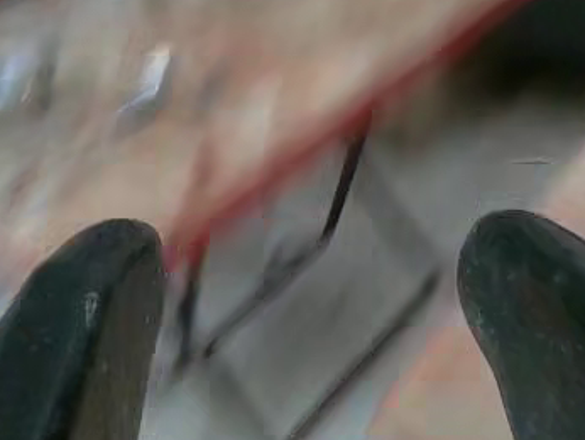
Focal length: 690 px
Straight-line distance, the surface at (48, 97) to the surface at (131, 14): 8 inches.
Going straight from the surface at (80, 363) to the surface at (164, 131) covers 15 inches.
Of the surface at (97, 144) and the surface at (80, 363), the camera is closer to the surface at (80, 363).
The surface at (131, 14) lies at roughly 28 inches from the camera.
Weighing the surface at (191, 156) against the surface at (474, 236) for camera distance, the nearer is the surface at (474, 236).
From the look of it, the surface at (164, 131) is 17 inches from the camera.
From the viewpoint of this photo, the surface at (48, 97) is 21 inches away.
